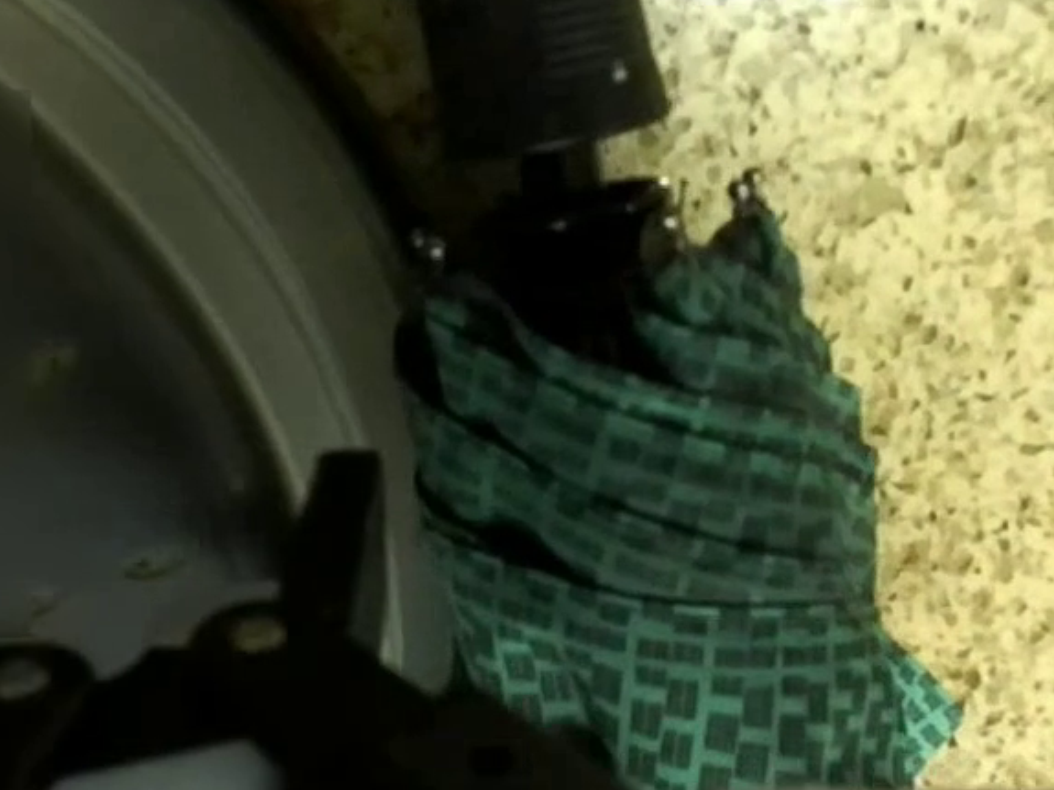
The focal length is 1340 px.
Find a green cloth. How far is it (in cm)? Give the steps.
Location: (651, 506)
Edges: (451, 595), (876, 479)
Size in the image = √((876 − 451)² + (595 − 479)²) = 441 px
Real size ≈ 6.4 cm
Depth = focal length × real size / size in the image = 1340 × 6.4 / 441 = 19.4 cm
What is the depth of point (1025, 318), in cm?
23.4
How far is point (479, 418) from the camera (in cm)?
18.8
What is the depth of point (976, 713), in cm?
25.1
